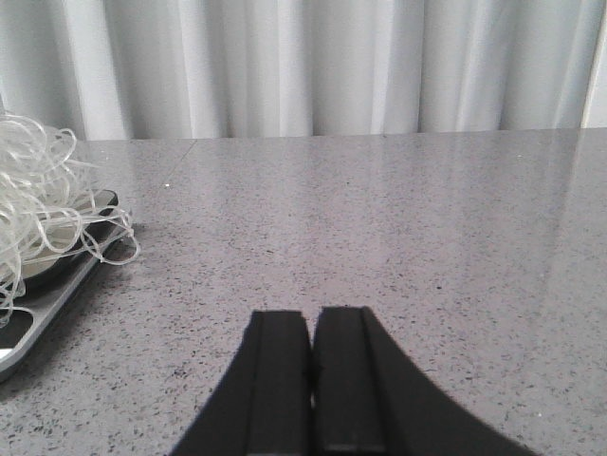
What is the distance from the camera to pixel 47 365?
0.815 feet

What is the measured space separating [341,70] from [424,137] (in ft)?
0.51

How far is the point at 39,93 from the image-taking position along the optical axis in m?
0.68

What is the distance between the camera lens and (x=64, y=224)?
321 mm

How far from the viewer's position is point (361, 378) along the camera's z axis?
0.272 feet

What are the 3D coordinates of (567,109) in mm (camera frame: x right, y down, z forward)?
(394, -158, 695)

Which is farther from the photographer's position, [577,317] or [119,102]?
[119,102]

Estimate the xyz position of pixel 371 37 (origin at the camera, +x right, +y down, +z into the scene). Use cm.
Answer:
(10.1, -25.5, 66.8)

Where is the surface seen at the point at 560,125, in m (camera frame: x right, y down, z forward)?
(0.388, -0.136, 0.705)

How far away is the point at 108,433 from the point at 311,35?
1.918 feet

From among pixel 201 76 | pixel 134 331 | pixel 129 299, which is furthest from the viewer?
pixel 201 76

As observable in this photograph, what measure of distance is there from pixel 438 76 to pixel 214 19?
0.33 metres

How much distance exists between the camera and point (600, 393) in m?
0.22

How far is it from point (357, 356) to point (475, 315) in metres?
0.21

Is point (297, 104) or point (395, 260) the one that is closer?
point (395, 260)

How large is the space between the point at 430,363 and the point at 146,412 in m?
0.14

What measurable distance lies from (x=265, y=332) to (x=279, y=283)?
222 millimetres

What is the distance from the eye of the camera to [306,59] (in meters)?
0.66

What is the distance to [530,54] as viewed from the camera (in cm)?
67.3

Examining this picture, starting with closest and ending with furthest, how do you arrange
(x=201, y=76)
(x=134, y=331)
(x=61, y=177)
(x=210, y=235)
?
(x=134, y=331)
(x=61, y=177)
(x=210, y=235)
(x=201, y=76)

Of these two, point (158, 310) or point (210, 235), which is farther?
point (210, 235)

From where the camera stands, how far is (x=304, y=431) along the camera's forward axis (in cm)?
7.0

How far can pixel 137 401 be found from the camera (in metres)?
0.22
